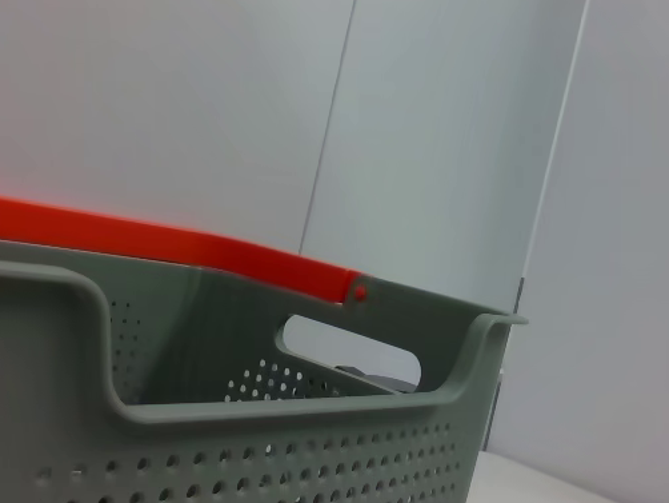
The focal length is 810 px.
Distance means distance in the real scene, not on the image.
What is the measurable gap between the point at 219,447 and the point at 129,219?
290 millimetres

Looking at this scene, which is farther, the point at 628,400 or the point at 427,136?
the point at 628,400

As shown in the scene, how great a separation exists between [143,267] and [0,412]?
1.071 ft

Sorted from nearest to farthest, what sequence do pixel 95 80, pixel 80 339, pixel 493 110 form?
pixel 80 339, pixel 95 80, pixel 493 110

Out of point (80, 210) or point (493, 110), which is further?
point (493, 110)

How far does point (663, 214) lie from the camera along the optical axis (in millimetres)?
875

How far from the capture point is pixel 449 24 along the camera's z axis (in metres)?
0.75

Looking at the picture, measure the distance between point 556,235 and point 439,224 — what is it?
20.4 cm

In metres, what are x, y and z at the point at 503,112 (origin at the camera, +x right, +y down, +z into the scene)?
(0.176, -0.145, 0.849)

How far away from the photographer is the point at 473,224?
2.801 feet

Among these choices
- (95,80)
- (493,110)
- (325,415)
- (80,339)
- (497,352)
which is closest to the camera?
(80,339)

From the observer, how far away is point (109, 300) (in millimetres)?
509

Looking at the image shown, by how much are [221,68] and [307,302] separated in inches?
6.79

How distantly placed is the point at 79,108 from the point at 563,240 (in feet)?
2.02

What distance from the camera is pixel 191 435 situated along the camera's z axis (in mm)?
244

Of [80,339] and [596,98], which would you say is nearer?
[80,339]

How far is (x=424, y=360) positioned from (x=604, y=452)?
0.51 m

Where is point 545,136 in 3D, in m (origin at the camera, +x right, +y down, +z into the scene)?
(0.242, -0.132, 0.932)

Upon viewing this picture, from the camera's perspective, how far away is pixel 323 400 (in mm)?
286

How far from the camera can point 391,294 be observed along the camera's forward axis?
49.0 cm

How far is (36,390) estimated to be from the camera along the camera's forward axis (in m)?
0.20

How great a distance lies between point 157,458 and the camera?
9.32 inches

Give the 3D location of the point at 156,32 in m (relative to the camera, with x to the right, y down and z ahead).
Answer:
(-0.112, -0.138, 0.512)
